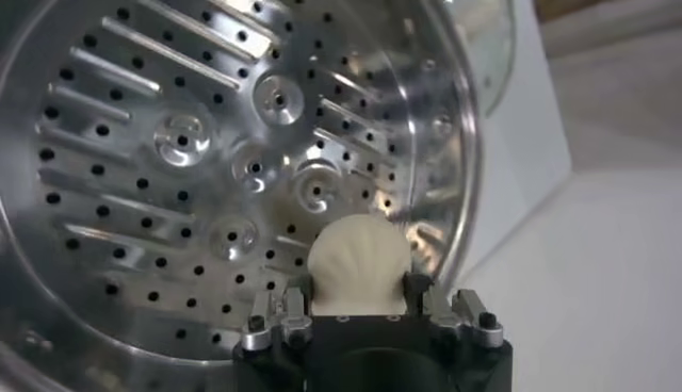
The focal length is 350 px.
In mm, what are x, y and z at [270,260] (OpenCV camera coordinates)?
(-57, 45, 270)

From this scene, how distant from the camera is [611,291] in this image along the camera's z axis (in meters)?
0.452

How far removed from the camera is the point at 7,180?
186mm

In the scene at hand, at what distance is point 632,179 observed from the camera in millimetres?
609

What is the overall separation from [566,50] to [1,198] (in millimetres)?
1469

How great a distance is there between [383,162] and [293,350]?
194 millimetres

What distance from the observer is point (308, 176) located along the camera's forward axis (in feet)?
0.906

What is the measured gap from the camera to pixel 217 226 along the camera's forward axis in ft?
0.819

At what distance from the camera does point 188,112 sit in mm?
231

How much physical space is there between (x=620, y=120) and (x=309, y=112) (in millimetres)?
828

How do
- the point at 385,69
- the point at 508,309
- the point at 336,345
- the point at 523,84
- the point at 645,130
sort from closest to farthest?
the point at 336,345 → the point at 385,69 → the point at 508,309 → the point at 523,84 → the point at 645,130

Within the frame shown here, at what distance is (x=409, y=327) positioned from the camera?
0.156 metres

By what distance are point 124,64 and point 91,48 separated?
1.7 centimetres

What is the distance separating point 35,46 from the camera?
0.186 m

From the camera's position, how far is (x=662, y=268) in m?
0.448

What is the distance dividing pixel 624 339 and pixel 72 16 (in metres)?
0.575

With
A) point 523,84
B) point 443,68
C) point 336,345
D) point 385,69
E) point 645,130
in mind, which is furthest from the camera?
point 645,130

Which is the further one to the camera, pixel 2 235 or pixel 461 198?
pixel 461 198

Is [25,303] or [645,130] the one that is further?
[645,130]

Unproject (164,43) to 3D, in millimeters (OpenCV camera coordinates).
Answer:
(-113, -101, 220)

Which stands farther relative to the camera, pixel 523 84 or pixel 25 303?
pixel 523 84

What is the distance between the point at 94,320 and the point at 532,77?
0.680 meters

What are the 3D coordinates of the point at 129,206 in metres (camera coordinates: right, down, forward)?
(-0.136, 0.002, 0.221)
